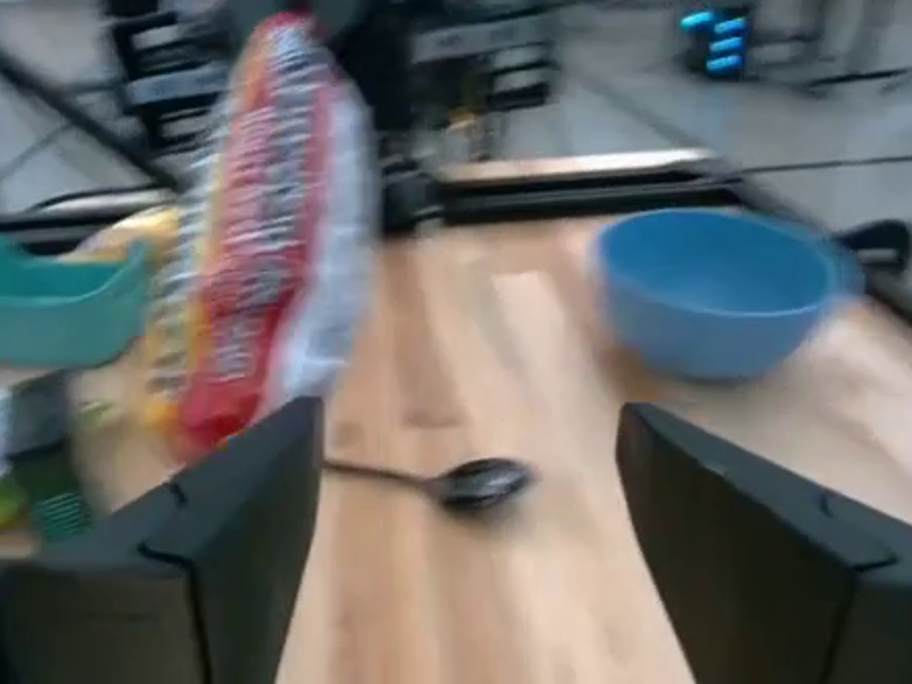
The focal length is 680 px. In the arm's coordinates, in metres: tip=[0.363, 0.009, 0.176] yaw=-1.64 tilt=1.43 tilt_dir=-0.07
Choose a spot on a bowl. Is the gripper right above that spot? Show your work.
Bowl: at (726, 280)
Going straight down, the gripper lands: below the picture
Error right in the picture ≈ 0.209 m
Error up in the picture ≈ 0.344 m
Picture right, in the arm's axes = (cos(yaw), sin(yaw)) = (cos(-1.64), sin(-1.64)) = (-0.069, -0.998)
Picture up, in the arm's axes = (-sin(yaw), cos(yaw)) = (0.998, -0.069)
Move = error right × picture right + error up × picture up = 0.209 × (-0.069, -0.998) + 0.344 × (0.998, -0.069) = (0.329, -0.232) m
Target = tip + move = (0.363, 0.009) + (0.329, -0.232) = (0.692, -0.223) m
Distance to move = √(0.329² + (-0.232)²) = 0.403 m
Lined up (within 0.02 m)? 0.403 ≥ 0.02, so no
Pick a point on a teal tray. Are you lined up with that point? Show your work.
Teal tray: at (25, 311)
Going straight down, the gripper lands: below the picture
Error right in the picture ≈ -0.266 m
Error up in the picture ≈ 0.298 m
Picture right, in the arm's axes = (cos(yaw), sin(yaw)) = (cos(-1.64), sin(-1.64)) = (-0.069, -0.998)
Picture up, in the arm's axes = (-sin(yaw), cos(yaw)) = (0.998, -0.069)
Move = error right × picture right + error up × picture up = -0.266 × (-0.069, -0.998) + 0.298 × (0.998, -0.069) = (0.316, 0.245) m
Target = tip + move = (0.363, 0.009) + (0.316, 0.245) = (0.679, 0.254) m
Distance to move = √(0.316² + 0.245²) = 0.400 m
Lined up (within 0.02 m)? 0.400 ≥ 0.02, so no
